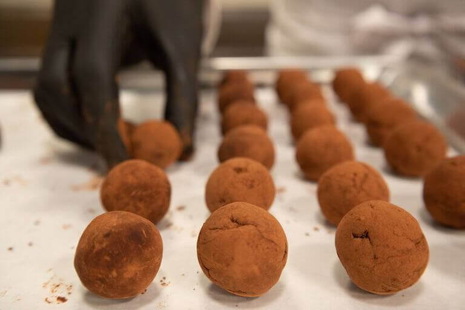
Is the surface at (x=42, y=222) set back farther from the camera than the cocoa-dusted truffle at (x=243, y=249)? Reply YES or NO.

YES

How much distance separates the camera from the surface at (x=347, y=250)? A rough figure will do. Say it as you would aloud.

twenty-seven centimetres

From where this photo was taken, how far away is the surface at (x=328, y=159)? A rough figure will do. Say it as you would aloud.

thirty-four centimetres

